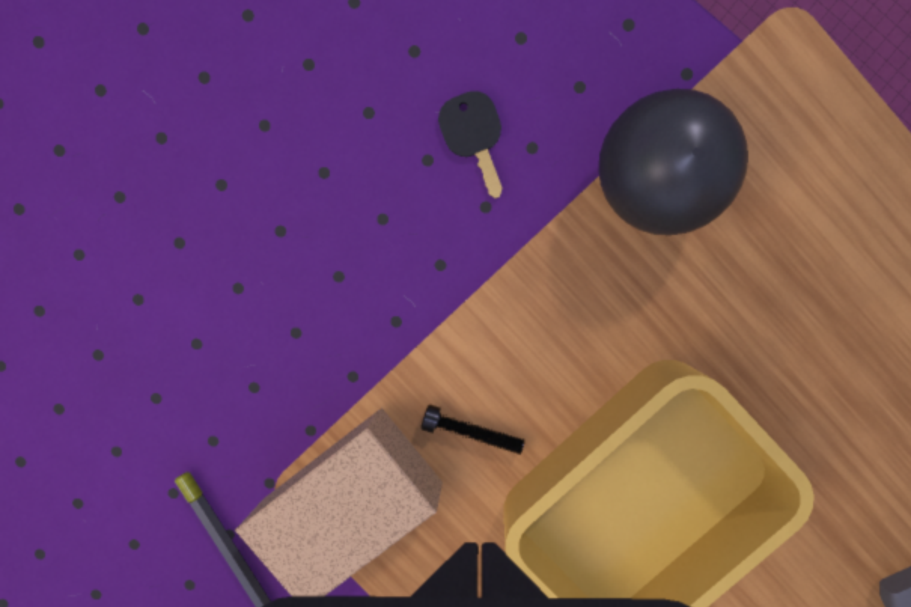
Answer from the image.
Measured from the fingertips, the surface at (731, 124) is seventeen centimetres away.
Measured from the fingertips, the key is eighteen centimetres away.
Measured from the fingertips, the bolt is eleven centimetres away.
Measured from the fingertips, the ball is fourteen centimetres away.
Measured from the fingertips, the pencil is eighteen centimetres away.
Measured from the fingertips, the tray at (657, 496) is fifteen centimetres away.
